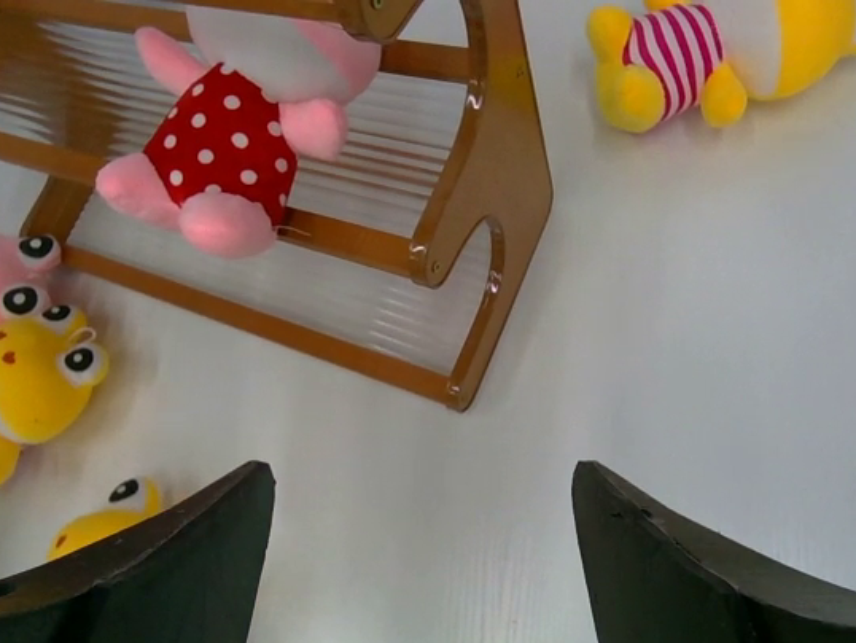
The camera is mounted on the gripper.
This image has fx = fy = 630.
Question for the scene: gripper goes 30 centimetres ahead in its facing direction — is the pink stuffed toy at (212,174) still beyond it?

no

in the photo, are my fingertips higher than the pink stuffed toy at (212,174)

No.

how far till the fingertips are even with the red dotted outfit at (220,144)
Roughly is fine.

22 centimetres from the fingertips.

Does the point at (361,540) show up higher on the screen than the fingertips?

No.

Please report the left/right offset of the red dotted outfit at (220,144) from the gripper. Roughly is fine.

My estimate is 11 centimetres left.

